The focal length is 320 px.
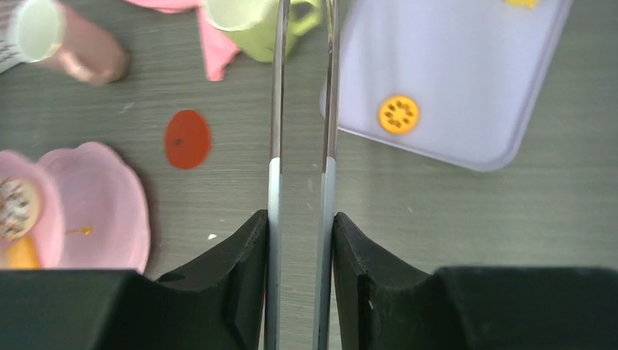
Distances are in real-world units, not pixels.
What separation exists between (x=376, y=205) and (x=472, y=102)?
15.9 cm

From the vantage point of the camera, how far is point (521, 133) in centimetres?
33.7

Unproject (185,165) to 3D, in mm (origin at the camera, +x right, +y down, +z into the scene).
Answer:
(-174, -13, 445)

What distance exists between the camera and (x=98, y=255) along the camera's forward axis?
0.467 metres

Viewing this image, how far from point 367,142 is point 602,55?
25.4 centimetres

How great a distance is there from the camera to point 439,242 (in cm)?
35.9

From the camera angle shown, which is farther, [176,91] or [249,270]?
[176,91]

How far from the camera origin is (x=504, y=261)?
1.118 ft

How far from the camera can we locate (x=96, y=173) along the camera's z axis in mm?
470

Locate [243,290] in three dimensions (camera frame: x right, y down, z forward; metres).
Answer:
(-0.018, 0.032, 0.087)

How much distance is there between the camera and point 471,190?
0.354 metres

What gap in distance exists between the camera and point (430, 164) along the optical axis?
14.43 inches

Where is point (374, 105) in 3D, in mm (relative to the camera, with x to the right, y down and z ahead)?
(78, -83, 384)

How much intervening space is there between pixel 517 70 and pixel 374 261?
14.30 inches

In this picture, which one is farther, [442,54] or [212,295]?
[442,54]

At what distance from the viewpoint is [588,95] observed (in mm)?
332

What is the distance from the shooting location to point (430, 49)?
37.2cm

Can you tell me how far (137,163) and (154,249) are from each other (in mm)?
128

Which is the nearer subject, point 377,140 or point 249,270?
point 249,270

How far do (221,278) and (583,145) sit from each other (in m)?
0.404

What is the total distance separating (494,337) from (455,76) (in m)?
0.387

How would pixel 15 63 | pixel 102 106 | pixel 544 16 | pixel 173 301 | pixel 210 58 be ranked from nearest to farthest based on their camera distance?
pixel 173 301
pixel 544 16
pixel 210 58
pixel 102 106
pixel 15 63

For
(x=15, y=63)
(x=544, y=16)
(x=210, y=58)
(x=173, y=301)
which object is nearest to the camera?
(x=173, y=301)
